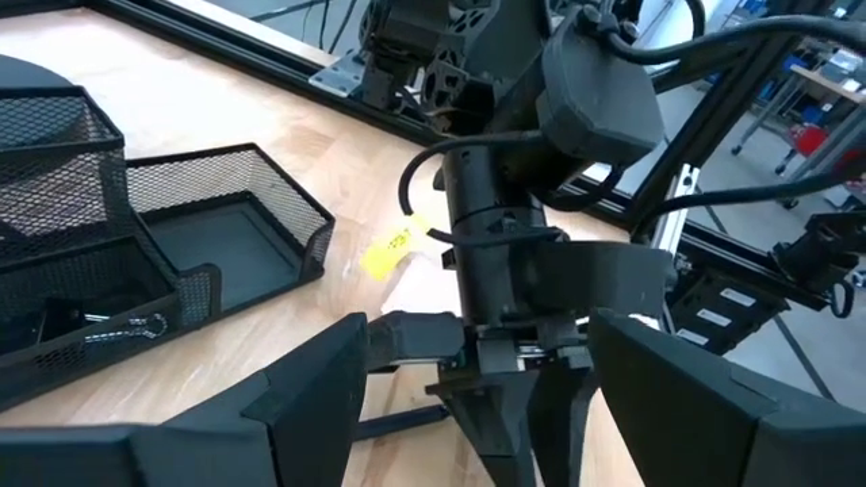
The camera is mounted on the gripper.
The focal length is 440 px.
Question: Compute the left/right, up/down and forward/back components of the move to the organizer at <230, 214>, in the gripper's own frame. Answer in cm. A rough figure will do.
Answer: 17 left, 4 down, 23 forward

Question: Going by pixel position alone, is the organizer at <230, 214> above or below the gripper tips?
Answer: above

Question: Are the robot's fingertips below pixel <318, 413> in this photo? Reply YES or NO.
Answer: NO

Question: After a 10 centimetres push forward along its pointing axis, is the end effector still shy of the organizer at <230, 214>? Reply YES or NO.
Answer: YES

